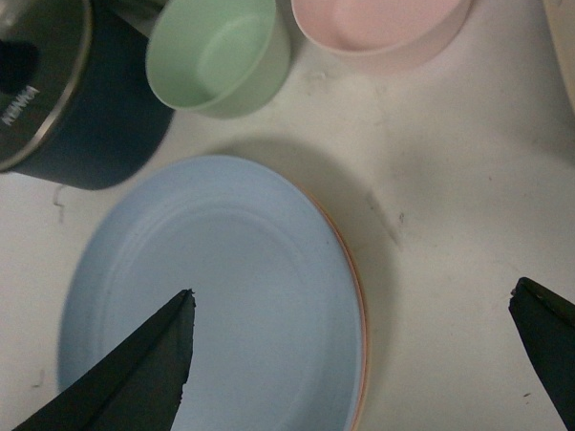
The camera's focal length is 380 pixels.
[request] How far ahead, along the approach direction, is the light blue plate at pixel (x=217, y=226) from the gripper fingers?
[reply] 15.7 centimetres.
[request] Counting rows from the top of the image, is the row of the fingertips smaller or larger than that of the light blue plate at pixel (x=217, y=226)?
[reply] Larger.
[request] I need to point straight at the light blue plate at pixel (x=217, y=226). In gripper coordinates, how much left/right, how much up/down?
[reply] 7.3 centimetres left / 8.2 centimetres down.
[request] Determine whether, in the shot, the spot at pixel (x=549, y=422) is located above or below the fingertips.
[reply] Below.
